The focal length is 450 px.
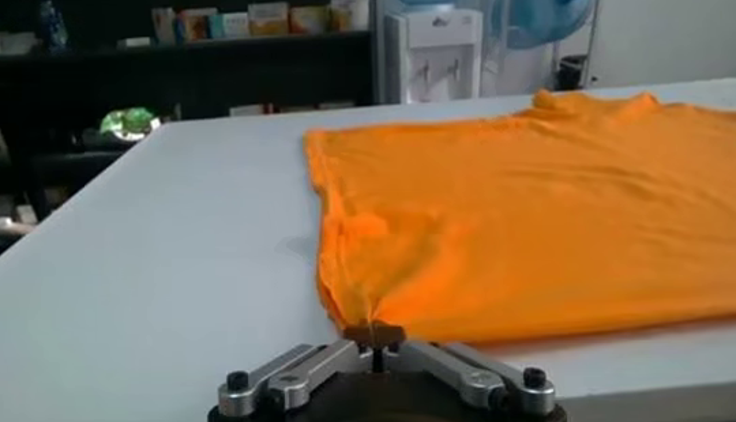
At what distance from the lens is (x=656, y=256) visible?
12.40 inches

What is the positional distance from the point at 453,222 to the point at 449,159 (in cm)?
15.2

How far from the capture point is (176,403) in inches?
8.42

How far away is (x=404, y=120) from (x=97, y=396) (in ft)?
1.75

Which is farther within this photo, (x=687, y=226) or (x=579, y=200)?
(x=579, y=200)

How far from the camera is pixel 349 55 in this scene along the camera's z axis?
6.138 ft

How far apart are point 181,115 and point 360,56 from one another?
799 mm

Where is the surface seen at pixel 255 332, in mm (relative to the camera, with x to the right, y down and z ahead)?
(-67, 72, 260)

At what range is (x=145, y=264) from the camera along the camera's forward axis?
1.099 ft

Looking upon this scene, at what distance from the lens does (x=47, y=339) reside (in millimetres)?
261

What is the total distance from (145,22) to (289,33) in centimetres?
58.4

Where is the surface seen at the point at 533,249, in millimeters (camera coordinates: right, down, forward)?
(120, 28, 330)

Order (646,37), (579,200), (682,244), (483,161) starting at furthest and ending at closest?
1. (646,37)
2. (483,161)
3. (579,200)
4. (682,244)

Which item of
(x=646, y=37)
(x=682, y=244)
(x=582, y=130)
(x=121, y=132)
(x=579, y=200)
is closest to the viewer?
(x=682, y=244)

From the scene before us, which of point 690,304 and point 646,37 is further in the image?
point 646,37

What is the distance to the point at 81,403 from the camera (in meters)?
0.21

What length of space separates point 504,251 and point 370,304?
0.386ft

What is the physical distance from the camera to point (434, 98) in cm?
168.0

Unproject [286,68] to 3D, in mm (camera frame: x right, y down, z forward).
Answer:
(-338, -589, 1872)

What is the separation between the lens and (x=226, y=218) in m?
0.40

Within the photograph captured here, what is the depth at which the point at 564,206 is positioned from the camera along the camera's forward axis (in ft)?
1.27

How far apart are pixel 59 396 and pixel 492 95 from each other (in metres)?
2.05

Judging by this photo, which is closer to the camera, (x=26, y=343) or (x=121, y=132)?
(x=26, y=343)
